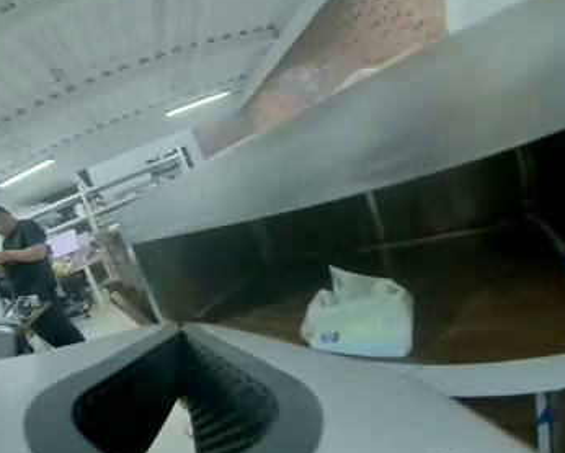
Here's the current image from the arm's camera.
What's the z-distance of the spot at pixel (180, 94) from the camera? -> 2732 mm
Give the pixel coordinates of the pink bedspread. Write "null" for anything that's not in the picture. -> null
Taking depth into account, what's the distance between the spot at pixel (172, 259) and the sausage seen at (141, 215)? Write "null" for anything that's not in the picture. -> null
